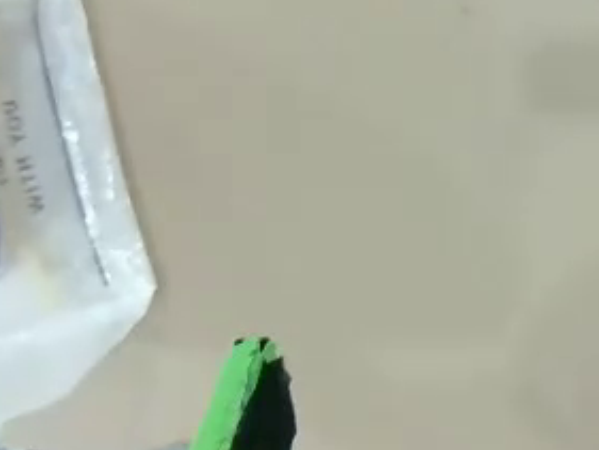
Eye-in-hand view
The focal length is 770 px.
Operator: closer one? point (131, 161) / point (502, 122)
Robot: point (502, 122)
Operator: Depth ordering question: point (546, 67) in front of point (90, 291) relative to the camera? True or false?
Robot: true
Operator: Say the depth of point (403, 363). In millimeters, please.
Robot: 472 millimeters
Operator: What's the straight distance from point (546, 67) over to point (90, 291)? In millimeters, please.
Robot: 337 millimeters
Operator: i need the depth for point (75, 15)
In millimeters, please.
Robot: 514 millimeters
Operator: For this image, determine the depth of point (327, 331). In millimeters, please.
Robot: 491 millimeters
